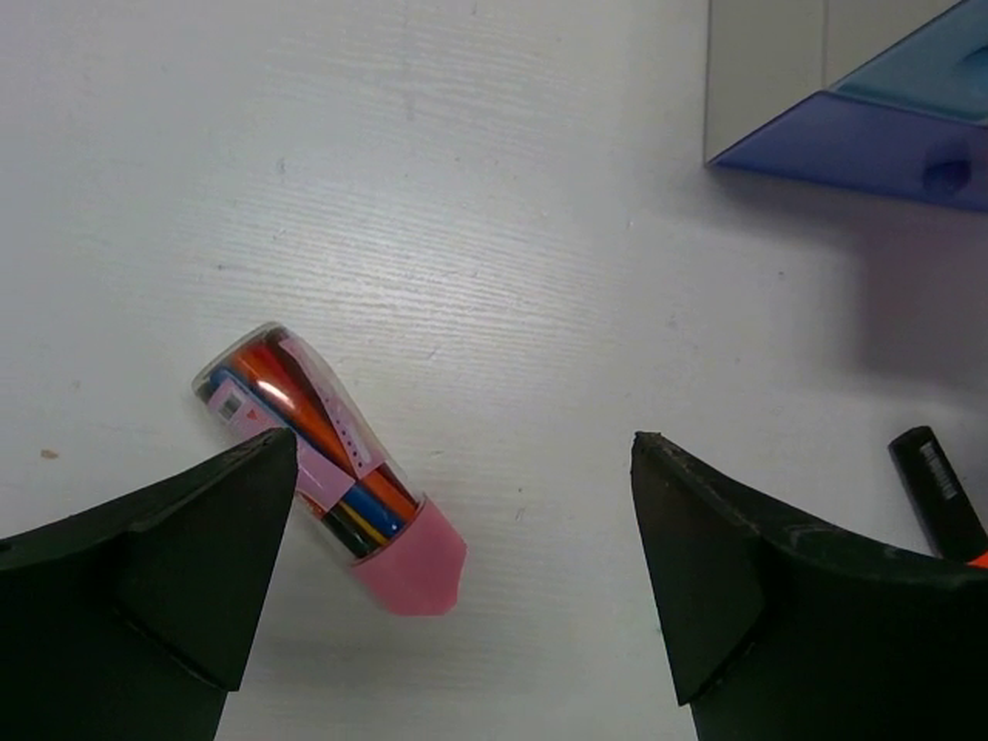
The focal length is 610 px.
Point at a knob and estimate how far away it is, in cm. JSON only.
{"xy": [944, 172], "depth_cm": 29.5}
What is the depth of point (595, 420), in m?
0.294
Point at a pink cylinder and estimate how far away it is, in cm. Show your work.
Position in the image: (332, 471)
Edges: (231, 345), (456, 601)
Apparent size = √((456 − 231)² + (601 − 345)²) = 341 px
Physical size ≈ 13.2 cm
Depth = focal length × physical size ÷ apparent size = 610 × 13.2 ÷ 341 = 23.6 cm
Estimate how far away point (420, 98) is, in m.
0.281
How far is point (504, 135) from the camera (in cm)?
28.9
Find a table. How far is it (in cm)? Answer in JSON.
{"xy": [456, 457], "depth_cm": 27.9}
